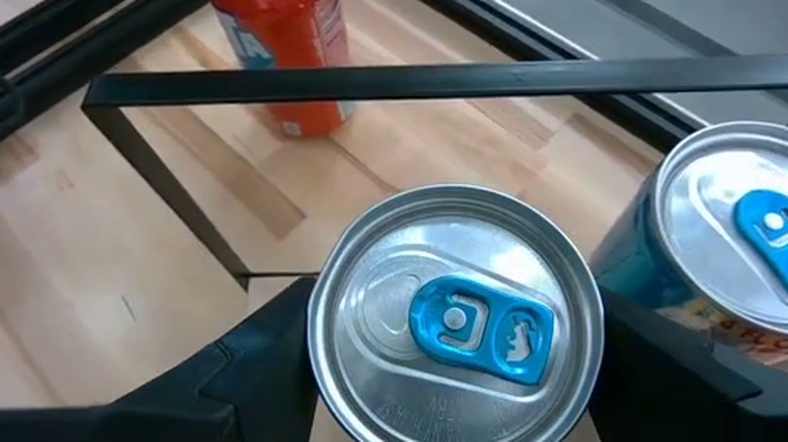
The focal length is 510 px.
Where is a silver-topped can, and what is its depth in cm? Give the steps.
Pixel: (454, 331)
Endpoints: (308, 332), (602, 332)
Size in pixels = 602 - 308 = 294 px
Actual size ≈ 5.0 cm
Depth = focal length × actual size / size in pixels = 510 × 5.0 / 294 = 8.7 cm
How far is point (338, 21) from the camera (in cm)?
27.9
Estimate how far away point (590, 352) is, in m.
0.087
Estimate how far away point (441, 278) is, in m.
0.091
